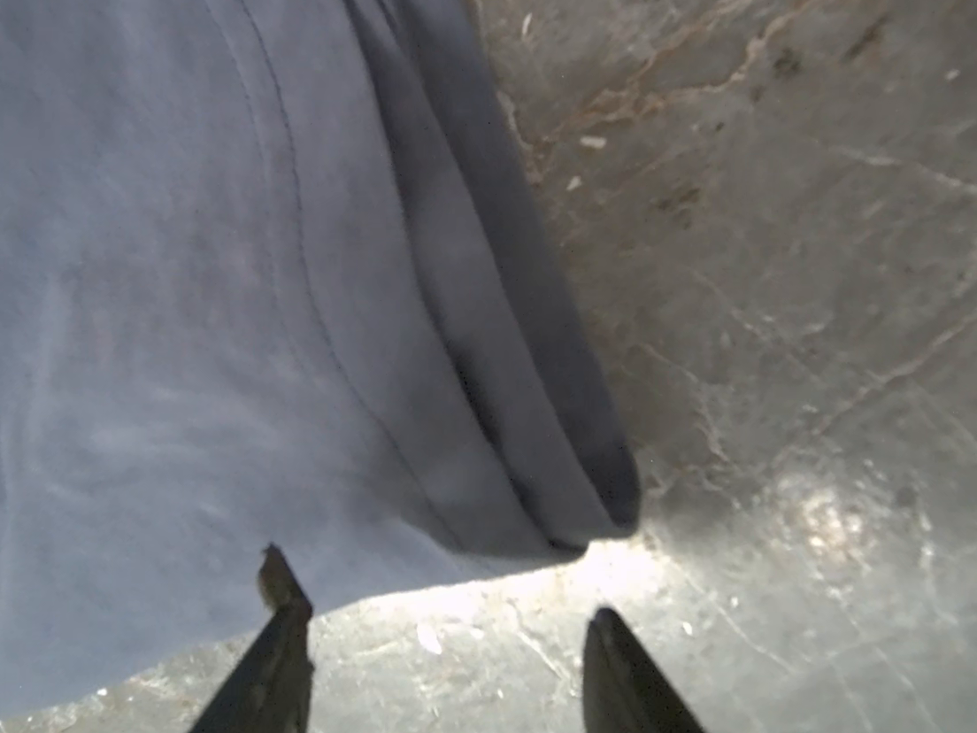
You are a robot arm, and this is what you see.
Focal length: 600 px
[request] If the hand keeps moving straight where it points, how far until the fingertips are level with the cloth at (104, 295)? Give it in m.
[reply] 0.045 m
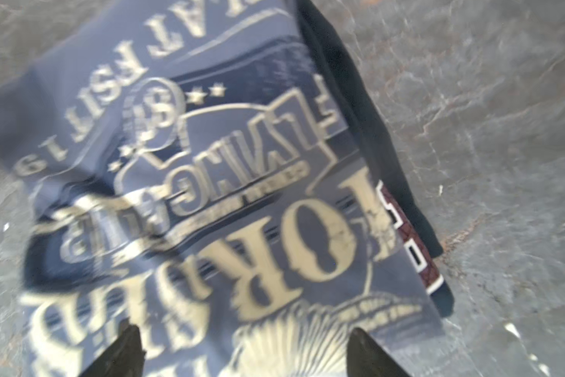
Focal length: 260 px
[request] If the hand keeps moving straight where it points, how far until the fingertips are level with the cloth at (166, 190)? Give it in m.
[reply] 0.074 m
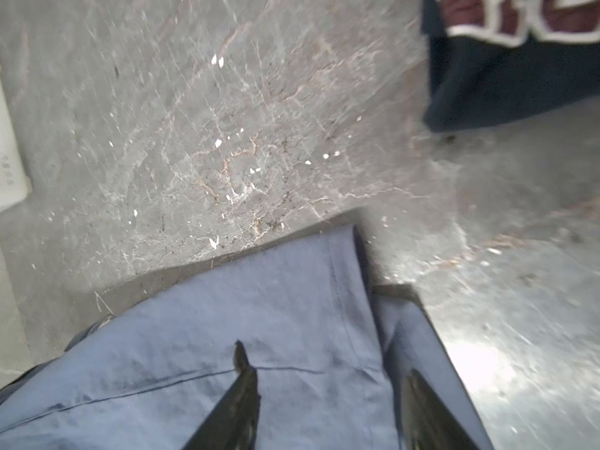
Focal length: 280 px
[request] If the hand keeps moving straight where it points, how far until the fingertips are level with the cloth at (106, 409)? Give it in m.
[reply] 0.093 m
